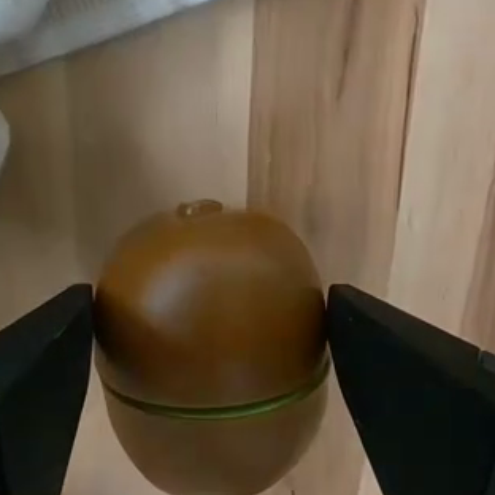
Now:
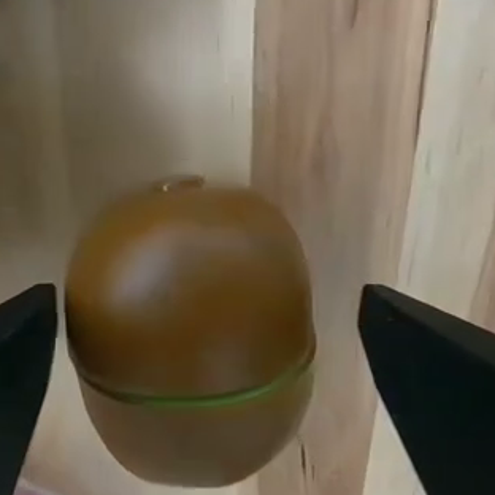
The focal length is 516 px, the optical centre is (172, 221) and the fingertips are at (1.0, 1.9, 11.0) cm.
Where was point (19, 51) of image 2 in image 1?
[35, 119]
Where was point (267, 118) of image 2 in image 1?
[261, 177]
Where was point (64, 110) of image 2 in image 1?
[75, 172]
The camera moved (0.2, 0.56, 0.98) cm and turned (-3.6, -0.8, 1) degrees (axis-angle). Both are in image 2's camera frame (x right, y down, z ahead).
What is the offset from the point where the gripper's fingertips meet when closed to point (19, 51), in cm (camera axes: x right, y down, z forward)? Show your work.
Same point in image 1: (35, 119)
Lens distortion: small
With the camera's turn undone = (35, 119) rotated by (3.6, 0.8, -1) degrees = (39, 88)
Shift in y = 88 - 51 = 37 px
Pixels from centre = 88 - 221 = -133 px
Depth = (focal length * move down - pixels from centre * move ahead) / shift = (516 * 0.56 - (-133) * 0.98) / 37 = (288.96 - (-130.34)) / 37 = 419.3 / 37 = 11.3 cm
Right of the camera = (x - centre x) * depth / focal length = (19 - 172) * 11.3 / 516 = -3.4 cm
Down from the camera = (y - centre y) * depth / focal length = (51 - 221) * 11.3 / 516 = -3.7 cm
From the fingertips = (right, down, depth) - fingertips = (-3.4, -3.7, 11.3) - (1.0, 1.9, 11.0) = (-4.4, -5.6, 0.3) cm
Would closing now pinch that exact spot? no
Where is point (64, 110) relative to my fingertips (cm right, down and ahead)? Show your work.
Same point in image 1: (75, 172)
Lens distortion: small
With the camera's turn undone = (75, 172) rotated by (3.6, 0.8, -1) degrees = (81, 141)
Shift in y = 141 - 110 = 31 px
Pixels from centre = 141 - 221 = -80 px
Depth = (focal length * move down - pixels from centre * move ahead) / shift = (516 * 0.56 - (-80) * 0.98) / 31 = (288.96 - (-78.4)) / 31 = 367.36 / 31 = 11.9 cm
Right of the camera = (x - centre x) * depth / focal length = (64 - 172) * 11.9 / 516 = -2.5 cm
Down from the camera = (y - centre y) * depth / focal length = (110 - 221) * 11.9 / 516 = -2.6 cm
From the fingertips = (right, down, depth) - fingertips = (-2.5, -2.6, 11.9) - (1.0, 1.9, 11.0) = (-3.5, -4.5, 0.9) cm
Would closing now pinch that exact spot? no
